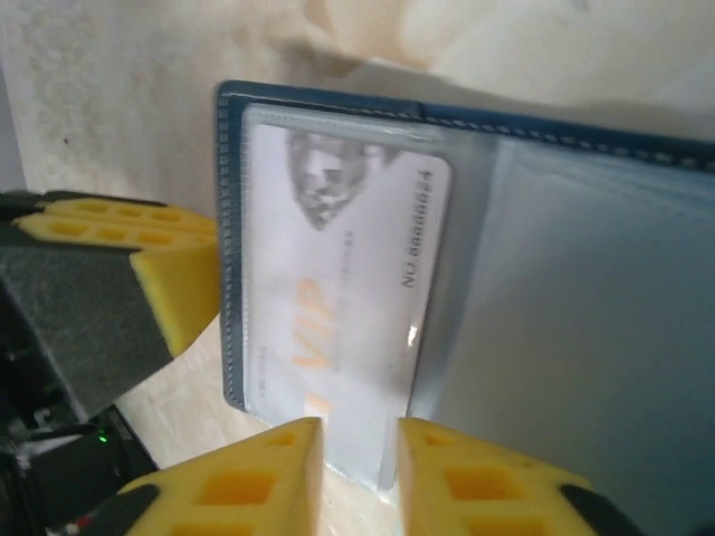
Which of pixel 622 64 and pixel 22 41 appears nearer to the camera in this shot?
pixel 622 64

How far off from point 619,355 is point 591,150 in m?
0.04

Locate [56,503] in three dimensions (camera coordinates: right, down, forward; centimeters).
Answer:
(-22.4, 17.2, 32.4)

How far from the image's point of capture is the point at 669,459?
0.07 metres

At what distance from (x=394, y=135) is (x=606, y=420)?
65mm

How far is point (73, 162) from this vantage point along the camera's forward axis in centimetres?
31.7

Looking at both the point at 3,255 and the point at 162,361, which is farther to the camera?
the point at 162,361

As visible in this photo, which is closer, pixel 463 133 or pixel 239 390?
pixel 463 133

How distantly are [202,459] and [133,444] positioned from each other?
34.3cm

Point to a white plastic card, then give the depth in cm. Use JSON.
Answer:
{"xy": [341, 280], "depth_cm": 10.4}

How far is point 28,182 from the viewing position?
477mm

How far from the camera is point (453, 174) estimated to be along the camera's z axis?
83 mm

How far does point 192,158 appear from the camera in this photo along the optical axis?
6.98 inches

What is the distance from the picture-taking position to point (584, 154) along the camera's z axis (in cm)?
7.0

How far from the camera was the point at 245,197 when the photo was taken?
11.5cm

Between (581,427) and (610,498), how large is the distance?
1.4 centimetres

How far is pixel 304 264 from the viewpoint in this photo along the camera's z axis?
4.32 inches

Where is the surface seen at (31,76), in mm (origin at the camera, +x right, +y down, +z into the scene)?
(-267, -161, 356)
